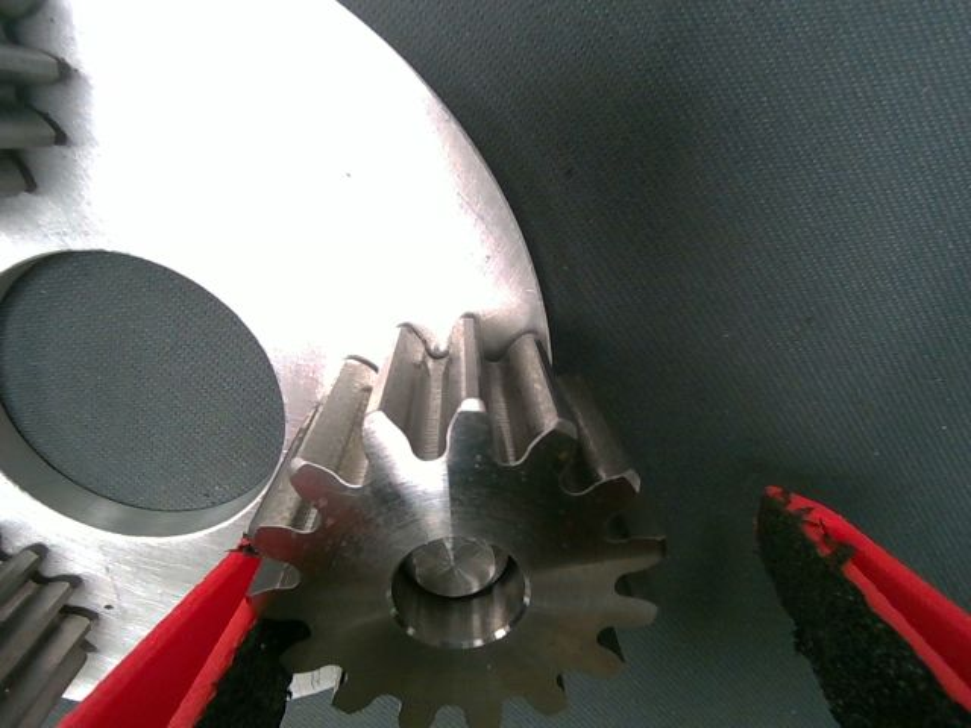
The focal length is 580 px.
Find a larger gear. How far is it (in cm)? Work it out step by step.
Pixel: (452, 575)
Endpoints: (309, 625), (610, 438)
Size in the image = sqrt((610 - 309)**2 + (625 - 438)**2) = 354 px
Real size ~ 4.4 cm
Depth = focal length * real size / size in the image = 580 * 4.4 / 354 = 7.2 cm
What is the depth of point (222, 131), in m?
0.080
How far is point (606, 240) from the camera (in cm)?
9.5
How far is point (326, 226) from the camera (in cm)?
8.6
